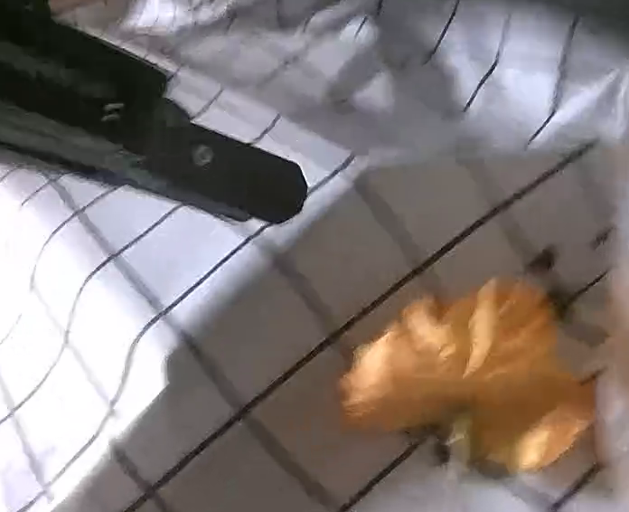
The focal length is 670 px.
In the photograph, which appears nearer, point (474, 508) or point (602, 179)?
point (474, 508)

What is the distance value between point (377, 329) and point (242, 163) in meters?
0.09

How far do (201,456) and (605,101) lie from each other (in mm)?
209

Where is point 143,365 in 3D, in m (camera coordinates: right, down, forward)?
(-0.053, 0.031, 0.199)

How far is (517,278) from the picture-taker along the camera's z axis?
0.740 feet

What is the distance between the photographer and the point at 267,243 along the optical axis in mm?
213

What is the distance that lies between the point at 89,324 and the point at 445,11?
10.03 inches

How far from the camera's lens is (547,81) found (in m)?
0.29

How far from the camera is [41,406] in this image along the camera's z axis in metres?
0.23

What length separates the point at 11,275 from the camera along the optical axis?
286 mm

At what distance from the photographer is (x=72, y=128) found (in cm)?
11.4

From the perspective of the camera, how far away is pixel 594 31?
272 mm

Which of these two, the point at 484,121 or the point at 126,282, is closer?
the point at 126,282

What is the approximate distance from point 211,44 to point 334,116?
0.18m

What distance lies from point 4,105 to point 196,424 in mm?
121

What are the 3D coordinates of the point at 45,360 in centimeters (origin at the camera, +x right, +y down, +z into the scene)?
(-10.4, 3.6, 24.3)

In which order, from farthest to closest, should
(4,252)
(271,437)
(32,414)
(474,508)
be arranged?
1. (4,252)
2. (32,414)
3. (271,437)
4. (474,508)

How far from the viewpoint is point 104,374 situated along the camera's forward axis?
209mm

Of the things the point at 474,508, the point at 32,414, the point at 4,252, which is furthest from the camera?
the point at 4,252

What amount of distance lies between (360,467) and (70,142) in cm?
12.2

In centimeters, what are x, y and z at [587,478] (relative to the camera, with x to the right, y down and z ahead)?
(7.4, 6.0, 16.7)

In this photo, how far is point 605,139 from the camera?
255 millimetres

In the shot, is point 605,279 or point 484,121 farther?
point 484,121
